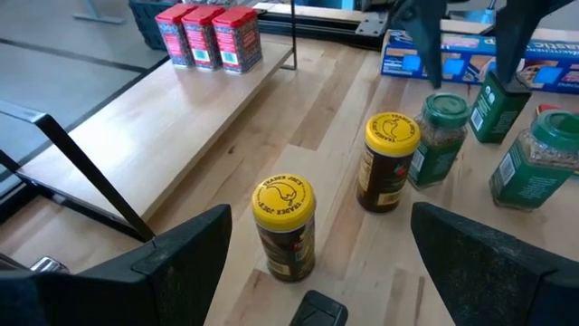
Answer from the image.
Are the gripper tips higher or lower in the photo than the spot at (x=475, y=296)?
In the photo, the gripper tips appear higher than the spot at (x=475, y=296).
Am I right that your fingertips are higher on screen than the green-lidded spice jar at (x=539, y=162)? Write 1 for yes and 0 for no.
0.
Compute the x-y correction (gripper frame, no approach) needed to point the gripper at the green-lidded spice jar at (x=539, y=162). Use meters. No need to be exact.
The gripper should go 0.22 m to the right and 0.03 m down.
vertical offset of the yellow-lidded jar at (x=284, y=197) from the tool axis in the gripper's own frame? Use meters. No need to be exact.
The up/down offset of the yellow-lidded jar at (x=284, y=197) from the tool axis, in the gripper frame, is 0.04 m down.
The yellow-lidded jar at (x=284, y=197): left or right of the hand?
That's left.
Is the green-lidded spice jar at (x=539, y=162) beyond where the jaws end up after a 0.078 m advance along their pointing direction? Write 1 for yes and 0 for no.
1
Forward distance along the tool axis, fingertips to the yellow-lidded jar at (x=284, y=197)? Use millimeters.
Approx. 101 mm.
